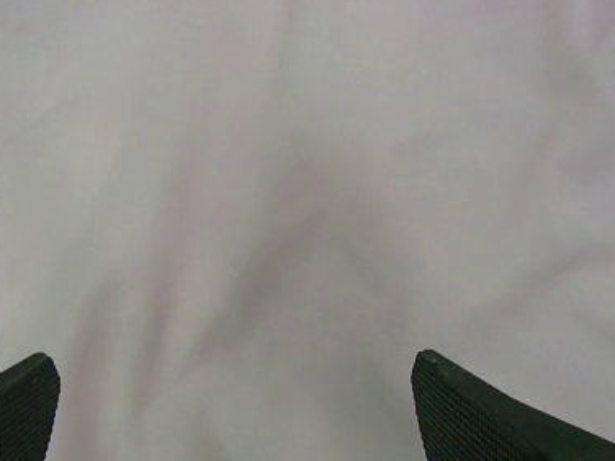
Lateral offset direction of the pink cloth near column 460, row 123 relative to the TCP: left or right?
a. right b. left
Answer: a. right
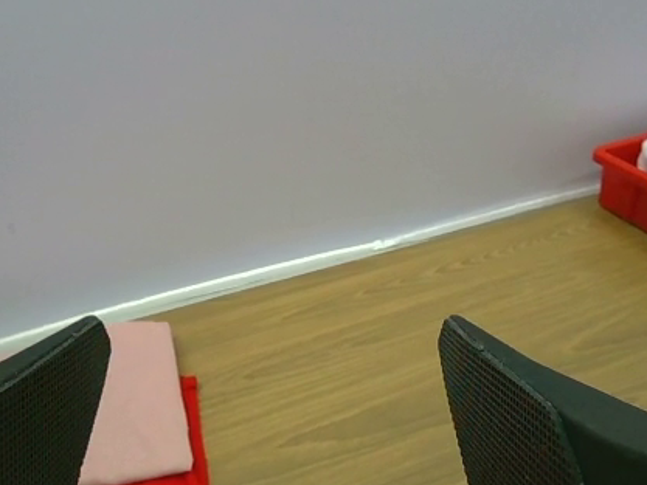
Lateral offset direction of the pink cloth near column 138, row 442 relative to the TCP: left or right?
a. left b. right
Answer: a. left
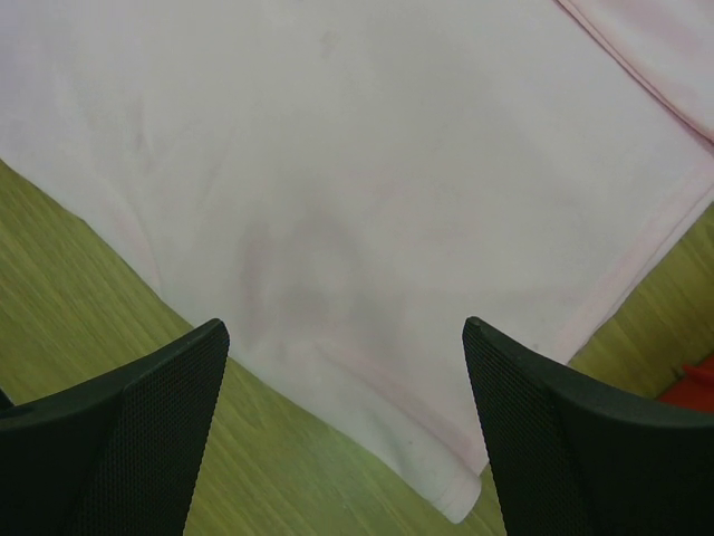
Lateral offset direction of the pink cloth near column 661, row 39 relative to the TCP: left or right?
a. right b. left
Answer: a. right
